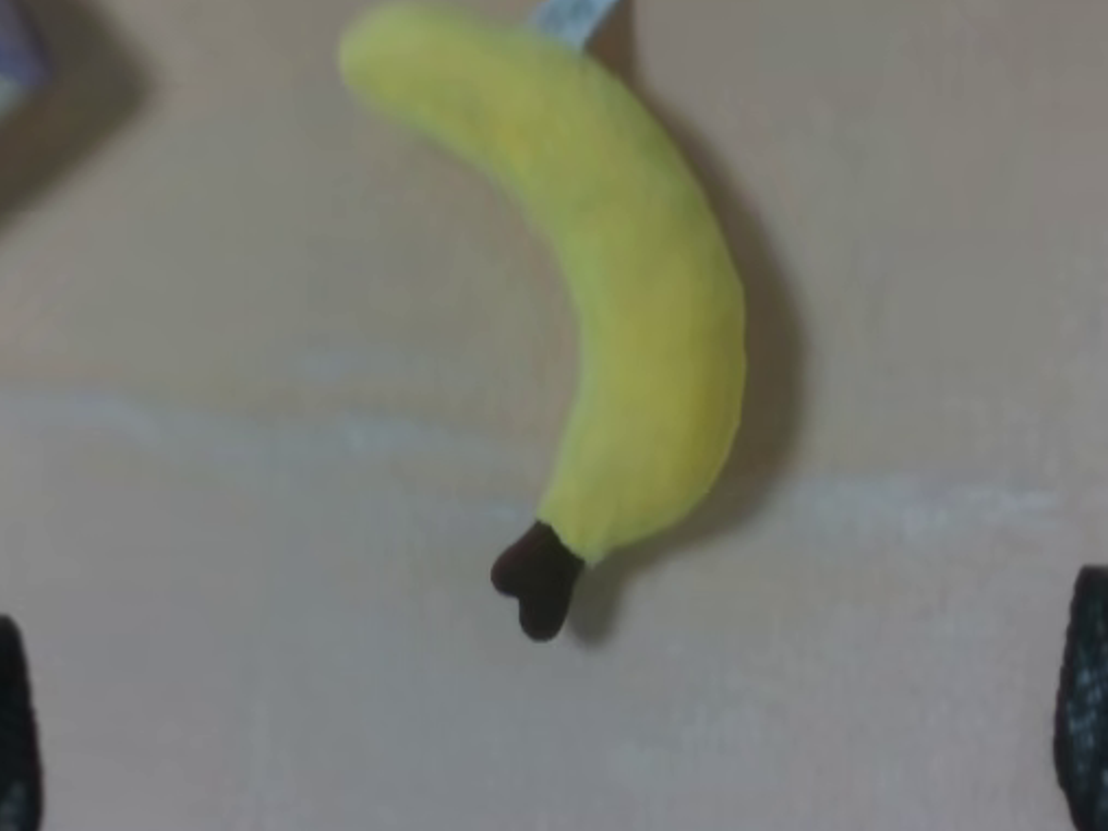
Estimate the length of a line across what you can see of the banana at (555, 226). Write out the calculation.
Physical span ≈ 14.4 cm
Edge pixels: (497, 26), (647, 537)
Span in pixels = √((647 − 497)² + (537 − 26)²) = 533 px
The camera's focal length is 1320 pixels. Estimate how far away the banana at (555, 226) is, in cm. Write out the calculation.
Depth = focal length × physical span / span in pixels = 1320 × 14.4 / 533 = 35.7 cm
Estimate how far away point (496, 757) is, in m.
0.38
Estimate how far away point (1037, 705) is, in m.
0.36
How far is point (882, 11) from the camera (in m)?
0.38
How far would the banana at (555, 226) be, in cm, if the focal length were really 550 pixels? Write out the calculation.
Depth = focal length × physical span / span in pixels = 550 × 14.4 / 533 = 14.9 cm
